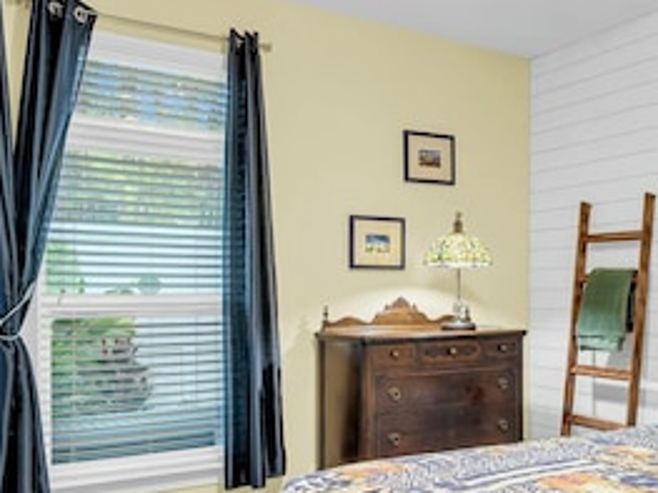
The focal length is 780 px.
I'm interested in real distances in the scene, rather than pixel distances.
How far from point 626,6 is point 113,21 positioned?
239 centimetres

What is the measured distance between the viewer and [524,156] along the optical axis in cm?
475

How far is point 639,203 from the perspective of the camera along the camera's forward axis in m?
3.96

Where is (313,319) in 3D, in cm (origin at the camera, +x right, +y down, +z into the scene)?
(-6, 37, 404)

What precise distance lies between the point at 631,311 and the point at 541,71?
5.41 feet

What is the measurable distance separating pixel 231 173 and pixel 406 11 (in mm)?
1235

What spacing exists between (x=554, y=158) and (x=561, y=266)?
2.11 feet

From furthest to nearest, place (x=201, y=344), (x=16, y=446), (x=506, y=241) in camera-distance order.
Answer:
(x=506, y=241) > (x=201, y=344) > (x=16, y=446)

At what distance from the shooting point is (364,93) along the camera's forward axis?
14.0 feet

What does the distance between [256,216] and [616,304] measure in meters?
1.86

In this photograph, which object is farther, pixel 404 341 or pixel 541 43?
pixel 541 43

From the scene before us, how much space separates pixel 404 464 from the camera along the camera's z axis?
2518 millimetres

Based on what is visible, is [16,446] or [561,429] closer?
[16,446]

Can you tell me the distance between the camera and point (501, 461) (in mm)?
2504

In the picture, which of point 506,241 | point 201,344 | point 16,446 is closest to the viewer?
point 16,446

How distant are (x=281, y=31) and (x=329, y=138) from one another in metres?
0.55

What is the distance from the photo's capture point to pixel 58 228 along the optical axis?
3.61 metres

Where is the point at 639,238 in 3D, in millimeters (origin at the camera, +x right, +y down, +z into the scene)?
(1609, -46, 3873)

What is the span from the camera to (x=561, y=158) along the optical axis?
14.8 ft

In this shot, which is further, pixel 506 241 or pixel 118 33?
pixel 506 241

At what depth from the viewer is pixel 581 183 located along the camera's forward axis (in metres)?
4.35

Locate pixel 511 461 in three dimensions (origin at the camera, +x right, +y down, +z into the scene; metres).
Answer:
(0.61, 0.72, 2.50)

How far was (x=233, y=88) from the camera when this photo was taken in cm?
384
